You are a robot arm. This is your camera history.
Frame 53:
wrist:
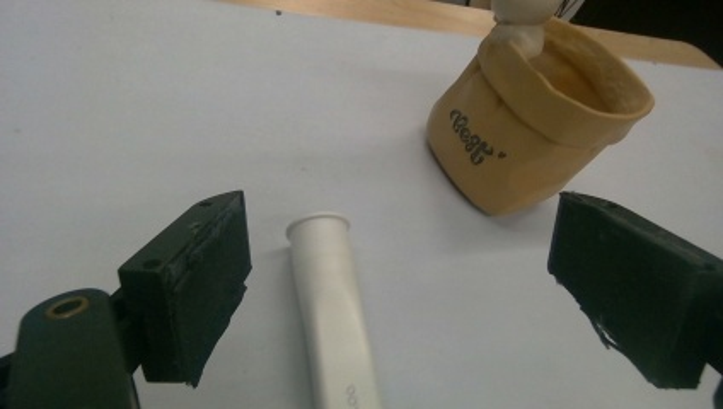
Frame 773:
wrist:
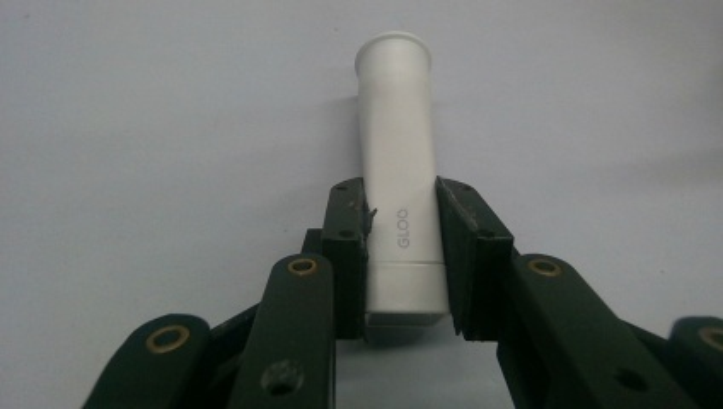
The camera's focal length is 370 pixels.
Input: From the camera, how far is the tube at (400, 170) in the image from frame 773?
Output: 8.9 cm
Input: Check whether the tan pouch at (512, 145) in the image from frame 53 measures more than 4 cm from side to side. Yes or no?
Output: yes
